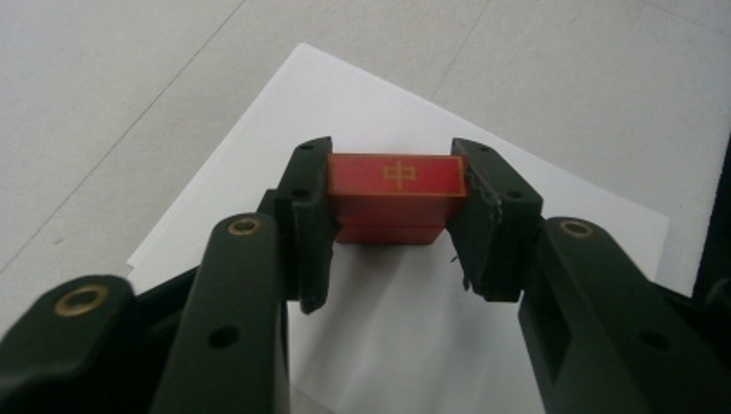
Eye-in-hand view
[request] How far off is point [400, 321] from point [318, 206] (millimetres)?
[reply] 55 millimetres
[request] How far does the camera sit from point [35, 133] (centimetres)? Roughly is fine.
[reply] 14 centimetres
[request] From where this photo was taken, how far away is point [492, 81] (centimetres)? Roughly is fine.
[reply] 15 centimetres
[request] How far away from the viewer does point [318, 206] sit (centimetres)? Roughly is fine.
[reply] 8 centimetres
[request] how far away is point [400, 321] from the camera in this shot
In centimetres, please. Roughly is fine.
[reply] 12 centimetres
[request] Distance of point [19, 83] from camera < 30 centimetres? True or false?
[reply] True
